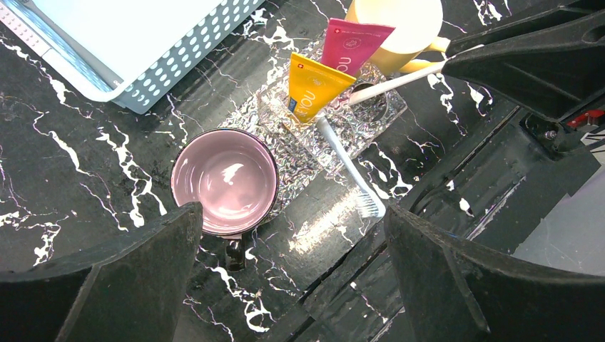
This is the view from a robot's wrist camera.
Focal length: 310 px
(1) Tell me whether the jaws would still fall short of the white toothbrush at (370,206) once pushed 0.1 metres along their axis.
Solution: Yes
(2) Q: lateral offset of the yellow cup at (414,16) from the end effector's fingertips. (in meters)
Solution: The left/right gap between the gripper fingers and the yellow cup at (414,16) measures 0.106 metres to the right.
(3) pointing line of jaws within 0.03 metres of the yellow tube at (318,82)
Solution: Yes
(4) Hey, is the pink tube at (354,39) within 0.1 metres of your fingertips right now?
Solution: No
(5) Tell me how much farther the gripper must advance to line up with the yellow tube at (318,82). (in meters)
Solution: Measured along the approach axis, the fingertips are short of the yellow tube at (318,82) by 0.112 metres.
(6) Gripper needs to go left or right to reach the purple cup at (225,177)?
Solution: The side of the gripper that the purple cup at (225,177) is on is the left.
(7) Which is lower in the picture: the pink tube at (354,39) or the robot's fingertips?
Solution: The robot's fingertips are lower in the picture.
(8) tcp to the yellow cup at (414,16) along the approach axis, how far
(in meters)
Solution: In the gripper's forward direction, the gap from the tips to the yellow cup at (414,16) measures 0.198 metres.
